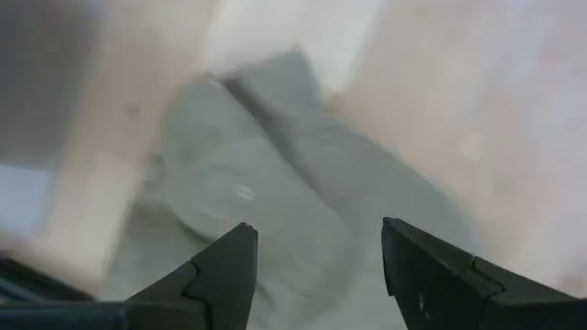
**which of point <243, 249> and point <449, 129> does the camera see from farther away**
Point <449, 129>.

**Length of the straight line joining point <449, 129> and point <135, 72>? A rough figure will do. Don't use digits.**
Two hundred eight millimetres.

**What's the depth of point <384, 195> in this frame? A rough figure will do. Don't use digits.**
Two hundred thirteen millimetres.

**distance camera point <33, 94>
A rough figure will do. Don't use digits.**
Two hundred twenty-one millimetres.

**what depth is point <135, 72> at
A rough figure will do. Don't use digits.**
Two hundred fifteen millimetres.

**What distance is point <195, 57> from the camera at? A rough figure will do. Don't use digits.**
Two hundred ten millimetres.

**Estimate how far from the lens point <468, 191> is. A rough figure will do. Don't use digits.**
Two hundred eight millimetres.

